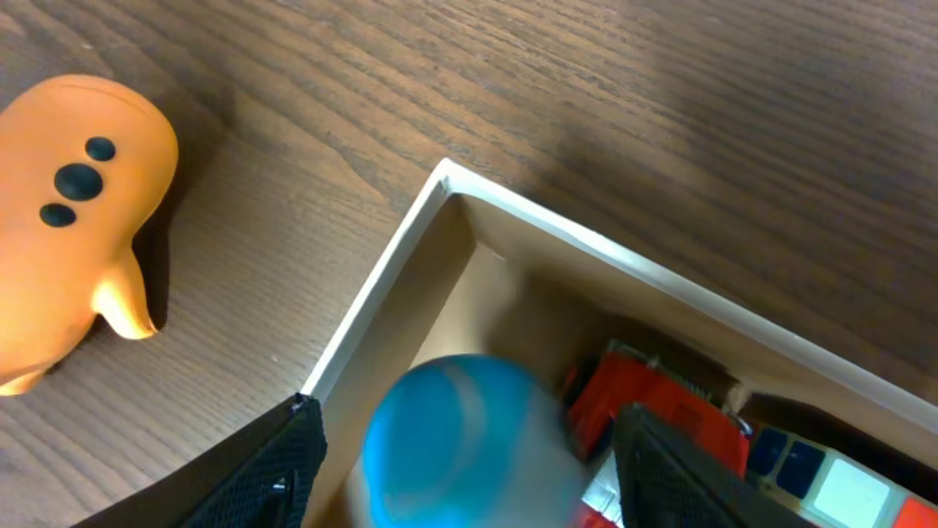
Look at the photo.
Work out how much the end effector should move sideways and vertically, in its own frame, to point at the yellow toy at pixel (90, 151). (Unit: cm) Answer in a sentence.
The sideways and vertical offset from the gripper's axis to the yellow toy at pixel (90, 151) is 13.4 centimeters to the left and 3.7 centimeters up.
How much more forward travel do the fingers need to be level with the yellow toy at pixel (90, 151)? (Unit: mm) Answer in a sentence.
The approach depth from the fingertips to the yellow toy at pixel (90, 151) is about 96 millimeters.
